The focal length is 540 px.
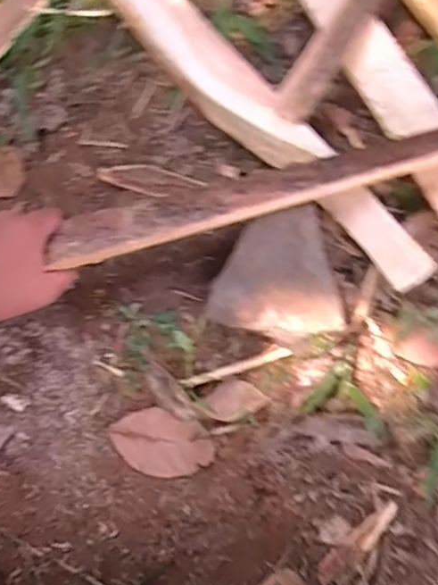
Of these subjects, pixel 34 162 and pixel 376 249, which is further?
pixel 34 162

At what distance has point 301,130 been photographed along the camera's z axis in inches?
21.38

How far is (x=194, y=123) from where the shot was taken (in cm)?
62.4

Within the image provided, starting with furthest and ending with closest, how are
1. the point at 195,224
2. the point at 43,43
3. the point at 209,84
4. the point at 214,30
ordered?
the point at 43,43
the point at 214,30
the point at 209,84
the point at 195,224

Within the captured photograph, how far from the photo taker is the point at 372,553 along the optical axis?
0.57m

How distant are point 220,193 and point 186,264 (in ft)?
0.34

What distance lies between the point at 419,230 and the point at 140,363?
1.019ft

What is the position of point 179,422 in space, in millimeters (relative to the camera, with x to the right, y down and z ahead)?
(-40, 129, 538)

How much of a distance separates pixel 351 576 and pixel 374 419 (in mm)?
157

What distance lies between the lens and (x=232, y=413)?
539 mm

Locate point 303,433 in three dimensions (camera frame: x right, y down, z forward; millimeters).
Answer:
(85, 144, 563)

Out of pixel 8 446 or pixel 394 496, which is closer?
pixel 8 446

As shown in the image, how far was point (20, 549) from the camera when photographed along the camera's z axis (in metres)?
0.52

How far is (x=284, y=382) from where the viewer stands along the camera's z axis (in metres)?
0.56

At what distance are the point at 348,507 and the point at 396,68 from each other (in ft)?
1.52

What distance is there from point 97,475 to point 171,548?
114mm

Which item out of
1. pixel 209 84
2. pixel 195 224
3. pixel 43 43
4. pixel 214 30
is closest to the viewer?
pixel 195 224

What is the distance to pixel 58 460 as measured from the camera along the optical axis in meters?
0.53

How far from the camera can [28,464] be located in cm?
52.4

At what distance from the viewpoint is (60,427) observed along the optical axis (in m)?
0.54

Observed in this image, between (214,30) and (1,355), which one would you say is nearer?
(1,355)

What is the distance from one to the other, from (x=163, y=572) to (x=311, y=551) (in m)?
0.16

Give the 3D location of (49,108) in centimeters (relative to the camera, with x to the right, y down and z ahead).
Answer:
(-22.6, -24.5, 69.4)
